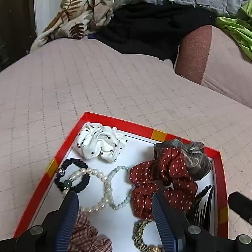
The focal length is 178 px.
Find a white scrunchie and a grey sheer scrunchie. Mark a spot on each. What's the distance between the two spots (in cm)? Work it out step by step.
White scrunchie: at (101, 141), depth ≈ 24.5 cm
Grey sheer scrunchie: at (192, 155), depth ≈ 22.2 cm
Offset across the image ≈ 12.3 cm
Depth offset = 24.5 - 22.2 = 2.3 cm
Distance = √(offset across the image² + depth offset²) = √(12.3² + 2.3²) = 12.5 cm
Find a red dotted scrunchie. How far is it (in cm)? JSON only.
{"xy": [160, 184], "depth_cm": 22.8}
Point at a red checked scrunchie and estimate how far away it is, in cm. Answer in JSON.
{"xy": [85, 250], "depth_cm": 16.9}
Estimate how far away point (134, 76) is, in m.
0.478
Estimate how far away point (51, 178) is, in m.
0.245
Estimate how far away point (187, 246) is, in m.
0.065
